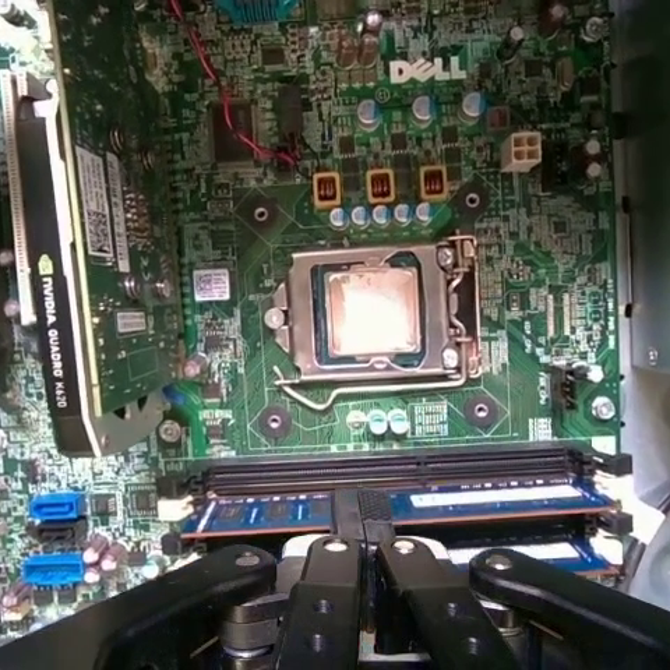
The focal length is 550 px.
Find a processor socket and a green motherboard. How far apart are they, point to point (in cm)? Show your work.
Processor socket: pixel (366, 313), depth ≈ 19.4 cm
Green motherboard: pixel (342, 205), depth ≈ 19.6 cm
Offset across the image ≈ 3.9 cm
Depth offset = 19.6 − 19.4 = 0.2 cm
Distance = √(offset across the image² + depth offset²) = √(3.9² + 0.2²) = 3.9 cm
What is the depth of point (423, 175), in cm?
18.8
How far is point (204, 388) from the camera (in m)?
0.203
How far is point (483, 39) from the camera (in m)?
0.191
